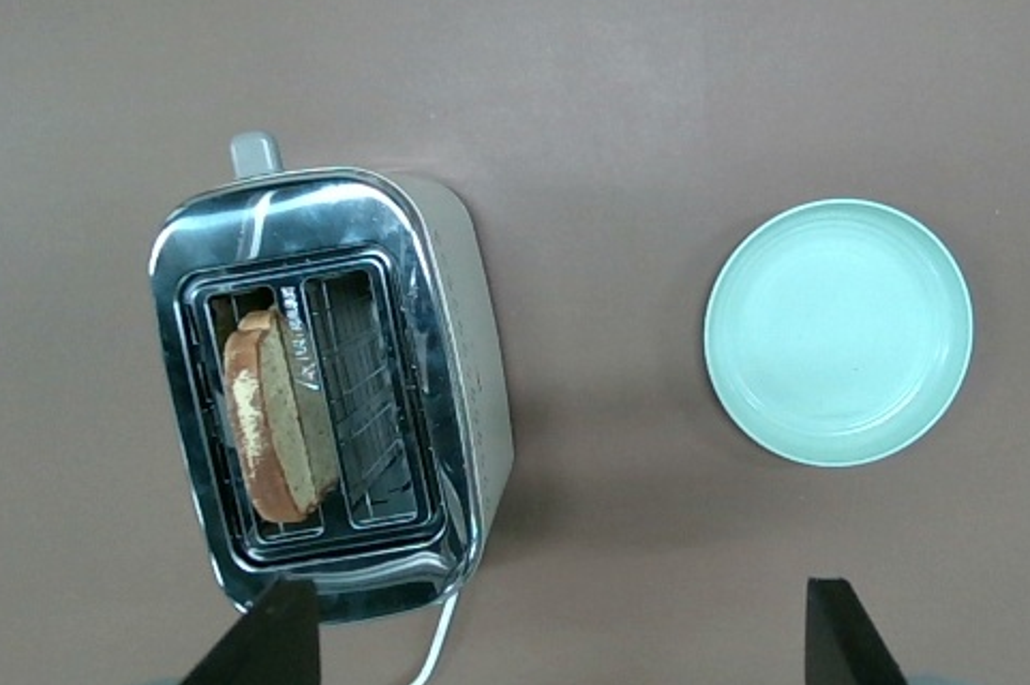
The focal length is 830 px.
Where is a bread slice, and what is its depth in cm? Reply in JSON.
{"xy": [290, 457], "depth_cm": 41.3}
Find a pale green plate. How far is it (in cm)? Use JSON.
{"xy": [840, 305], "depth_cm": 61.9}
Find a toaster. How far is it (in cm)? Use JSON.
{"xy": [365, 257], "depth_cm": 43.3}
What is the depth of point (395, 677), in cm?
65.1
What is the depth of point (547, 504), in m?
0.638
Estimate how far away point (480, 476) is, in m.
0.471
